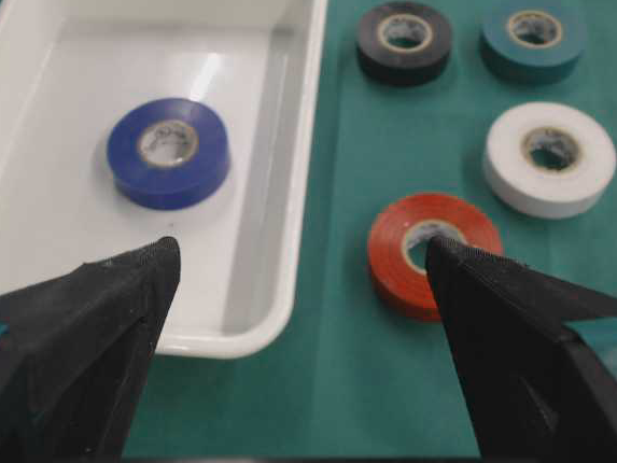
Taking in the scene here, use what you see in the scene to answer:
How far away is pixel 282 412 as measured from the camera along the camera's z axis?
353 mm

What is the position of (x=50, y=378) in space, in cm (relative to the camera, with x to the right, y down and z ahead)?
(-3.8, 2.2, 9.9)

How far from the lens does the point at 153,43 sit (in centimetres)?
49.7

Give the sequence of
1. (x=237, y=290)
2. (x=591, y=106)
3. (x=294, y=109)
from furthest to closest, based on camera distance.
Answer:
(x=591, y=106), (x=294, y=109), (x=237, y=290)

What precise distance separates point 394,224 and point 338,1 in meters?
0.213

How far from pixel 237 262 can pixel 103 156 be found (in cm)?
12.1

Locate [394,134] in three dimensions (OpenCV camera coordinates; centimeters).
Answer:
(5.6, -6.4, 45.0)

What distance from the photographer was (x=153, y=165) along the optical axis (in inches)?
16.16

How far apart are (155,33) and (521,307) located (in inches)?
17.55

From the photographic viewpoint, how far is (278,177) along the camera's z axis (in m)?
0.420

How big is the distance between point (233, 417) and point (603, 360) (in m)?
0.283

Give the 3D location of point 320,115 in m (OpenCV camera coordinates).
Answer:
(0.008, -0.078, 0.459)

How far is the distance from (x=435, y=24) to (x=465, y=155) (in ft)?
0.342

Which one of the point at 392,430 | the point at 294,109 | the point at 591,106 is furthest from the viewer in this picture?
the point at 591,106

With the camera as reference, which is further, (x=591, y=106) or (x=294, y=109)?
(x=591, y=106)

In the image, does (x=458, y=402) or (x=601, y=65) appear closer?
(x=458, y=402)

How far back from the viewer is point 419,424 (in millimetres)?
349

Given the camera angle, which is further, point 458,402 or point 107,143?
point 107,143

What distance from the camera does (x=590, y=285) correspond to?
0.390m

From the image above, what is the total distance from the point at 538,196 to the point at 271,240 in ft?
0.515

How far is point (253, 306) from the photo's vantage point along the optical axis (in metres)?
0.381

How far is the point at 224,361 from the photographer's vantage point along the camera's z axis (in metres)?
0.369

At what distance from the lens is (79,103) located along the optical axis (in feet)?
1.530
